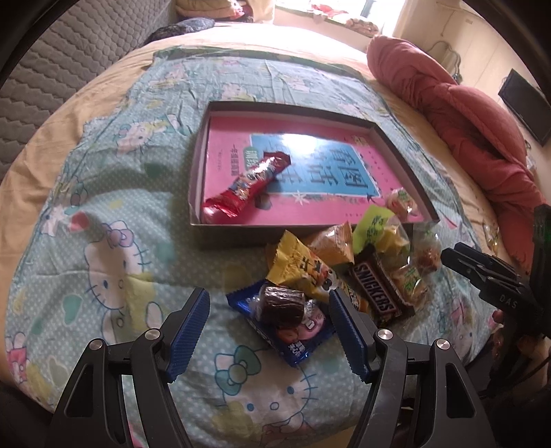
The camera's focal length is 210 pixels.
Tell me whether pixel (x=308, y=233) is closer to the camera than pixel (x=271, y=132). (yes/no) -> Yes.
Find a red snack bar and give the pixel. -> (x=246, y=187)
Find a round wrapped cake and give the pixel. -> (x=401, y=202)
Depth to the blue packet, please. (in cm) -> Approximately 13.8 cm.
